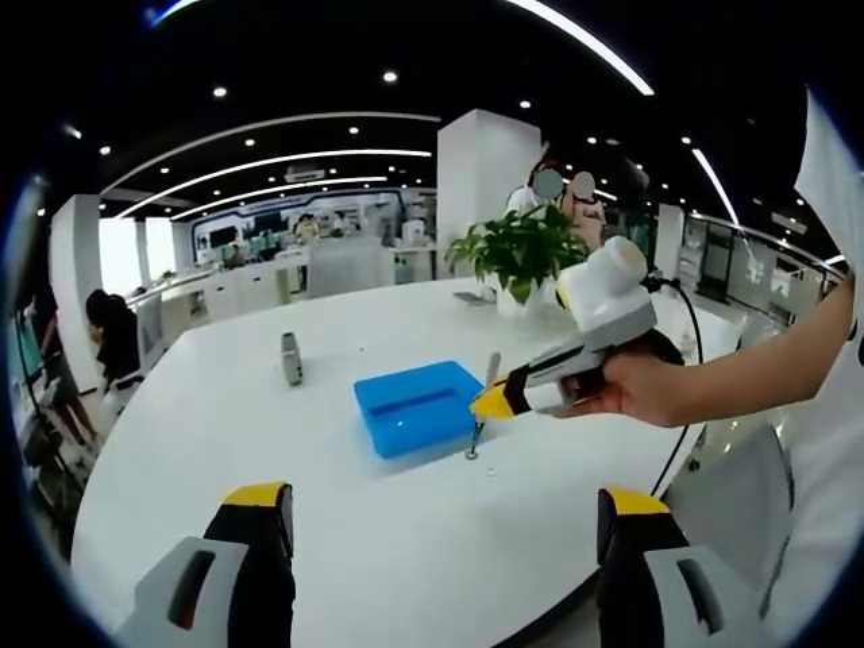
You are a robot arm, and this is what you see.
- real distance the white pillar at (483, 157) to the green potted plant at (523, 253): 2955 mm
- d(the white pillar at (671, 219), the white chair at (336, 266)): 6716 mm
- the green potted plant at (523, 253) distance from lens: 649 mm
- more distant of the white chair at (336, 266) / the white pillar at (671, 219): The white pillar
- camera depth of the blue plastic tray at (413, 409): 429 mm
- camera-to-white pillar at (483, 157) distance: 2784 mm
